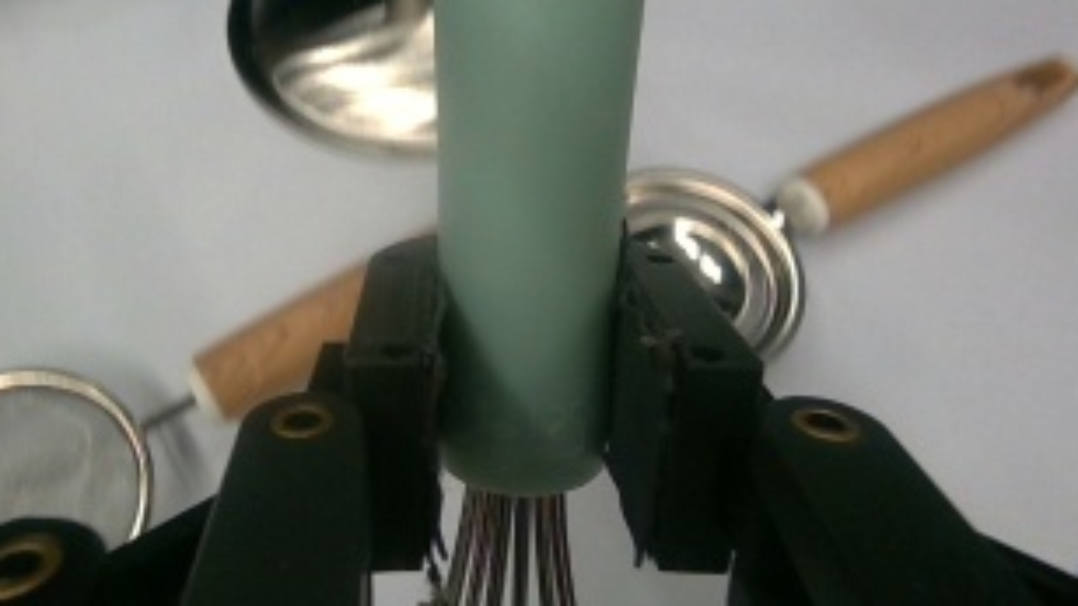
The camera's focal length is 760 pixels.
Determine whether the wooden handle located at (x=957, y=127) is narrower than 3.7 centimeters.

yep

Please tell me the depth of the wooden handle located at (x=957, y=127) as seen from the camera.

24.4 centimeters

